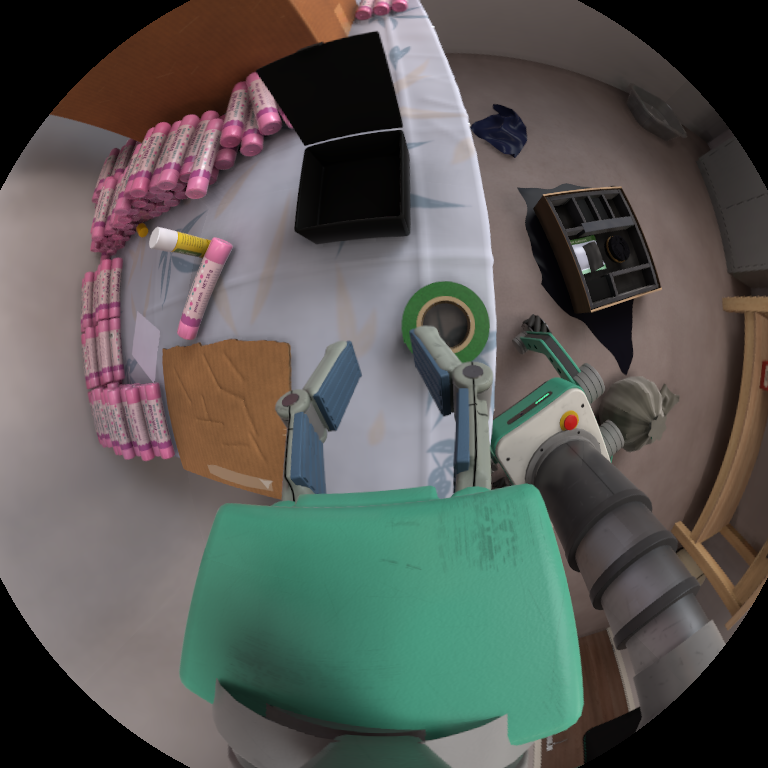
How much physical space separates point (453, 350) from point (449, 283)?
0.047m

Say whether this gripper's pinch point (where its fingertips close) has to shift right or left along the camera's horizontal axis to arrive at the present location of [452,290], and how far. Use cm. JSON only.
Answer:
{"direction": "right", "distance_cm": 4.7}

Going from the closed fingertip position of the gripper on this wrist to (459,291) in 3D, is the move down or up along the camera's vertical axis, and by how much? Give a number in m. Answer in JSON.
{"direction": "up", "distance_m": 0.054}

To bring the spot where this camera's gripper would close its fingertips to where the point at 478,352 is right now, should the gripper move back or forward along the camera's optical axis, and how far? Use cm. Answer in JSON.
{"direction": "forward", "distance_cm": 4.4}

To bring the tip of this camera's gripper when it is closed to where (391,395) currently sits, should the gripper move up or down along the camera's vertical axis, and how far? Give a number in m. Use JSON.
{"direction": "down", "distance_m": 0.019}

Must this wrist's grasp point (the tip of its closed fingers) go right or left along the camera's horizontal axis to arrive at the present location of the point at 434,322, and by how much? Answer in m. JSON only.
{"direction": "right", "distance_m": 0.039}

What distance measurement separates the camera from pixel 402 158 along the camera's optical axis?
5.35 inches

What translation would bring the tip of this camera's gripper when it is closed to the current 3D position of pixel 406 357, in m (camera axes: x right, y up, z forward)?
(0.018, 0.011, 0.075)

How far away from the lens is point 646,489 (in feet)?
2.407

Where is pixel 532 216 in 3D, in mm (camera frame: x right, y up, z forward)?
(527, 594, 678)

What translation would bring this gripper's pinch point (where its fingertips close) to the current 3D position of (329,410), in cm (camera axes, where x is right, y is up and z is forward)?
(-2.3, -2.1, -2.2)

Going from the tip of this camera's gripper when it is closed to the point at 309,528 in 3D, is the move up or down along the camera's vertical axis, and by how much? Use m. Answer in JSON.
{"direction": "down", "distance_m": 0.037}

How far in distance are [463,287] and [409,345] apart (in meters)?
0.056

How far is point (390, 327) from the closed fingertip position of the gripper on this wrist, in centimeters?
8.2

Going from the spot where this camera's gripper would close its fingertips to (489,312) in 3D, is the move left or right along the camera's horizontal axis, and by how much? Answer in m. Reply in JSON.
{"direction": "right", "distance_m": 0.080}

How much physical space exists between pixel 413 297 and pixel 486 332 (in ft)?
0.185

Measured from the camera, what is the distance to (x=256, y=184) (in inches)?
7.75

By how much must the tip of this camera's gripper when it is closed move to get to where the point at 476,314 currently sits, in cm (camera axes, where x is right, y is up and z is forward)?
(6.3, 3.8, 3.9)

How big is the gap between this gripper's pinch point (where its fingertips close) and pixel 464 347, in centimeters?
7.4

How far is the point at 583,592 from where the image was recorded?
909 mm
